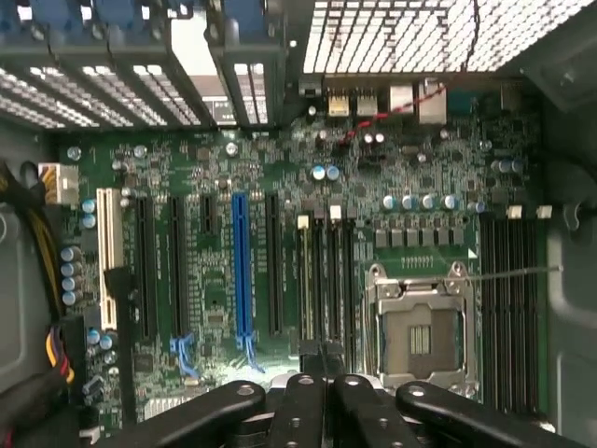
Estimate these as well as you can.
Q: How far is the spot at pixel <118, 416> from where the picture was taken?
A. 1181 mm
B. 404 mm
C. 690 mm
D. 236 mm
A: D.
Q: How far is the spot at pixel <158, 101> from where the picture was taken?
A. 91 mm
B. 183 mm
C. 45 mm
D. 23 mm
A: B.
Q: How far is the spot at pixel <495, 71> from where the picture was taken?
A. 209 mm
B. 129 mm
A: A.
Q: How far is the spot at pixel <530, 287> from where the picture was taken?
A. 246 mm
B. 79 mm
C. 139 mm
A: A.
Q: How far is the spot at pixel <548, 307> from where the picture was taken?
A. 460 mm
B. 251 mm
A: B.
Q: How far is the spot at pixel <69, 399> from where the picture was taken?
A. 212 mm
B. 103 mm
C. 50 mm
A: A.
